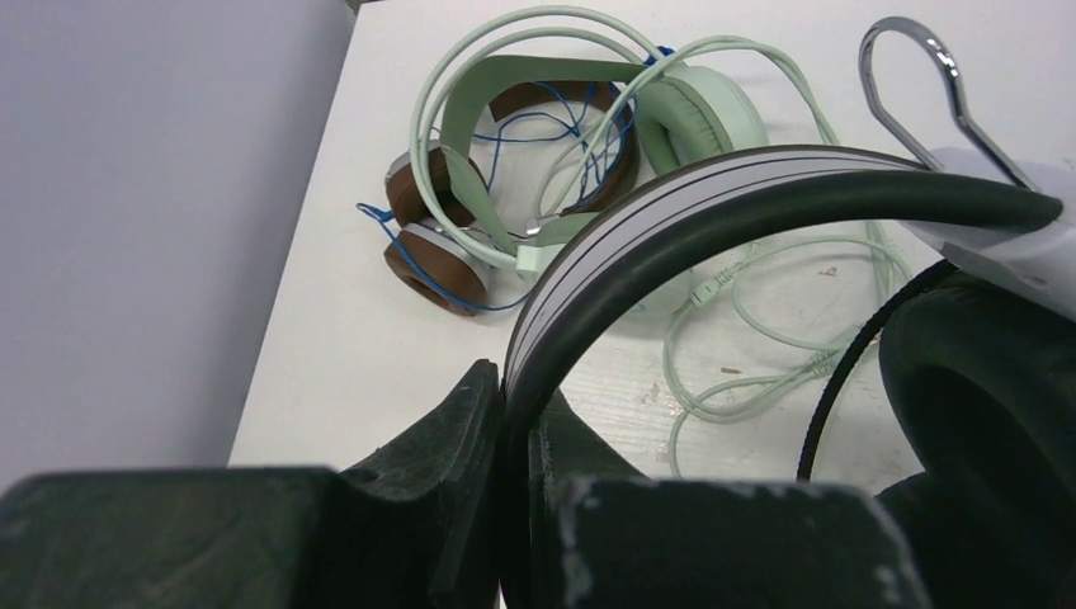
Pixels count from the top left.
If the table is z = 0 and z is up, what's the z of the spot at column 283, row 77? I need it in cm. 3.5
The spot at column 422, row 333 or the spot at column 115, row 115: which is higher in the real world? spot at column 115, row 115
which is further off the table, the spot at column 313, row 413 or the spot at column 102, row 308 spot at column 102, row 308
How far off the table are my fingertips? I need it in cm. 24.0
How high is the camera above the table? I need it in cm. 37.9
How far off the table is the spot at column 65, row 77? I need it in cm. 19.0
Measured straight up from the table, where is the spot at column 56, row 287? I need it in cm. 14.8
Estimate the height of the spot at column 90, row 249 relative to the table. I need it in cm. 13.8
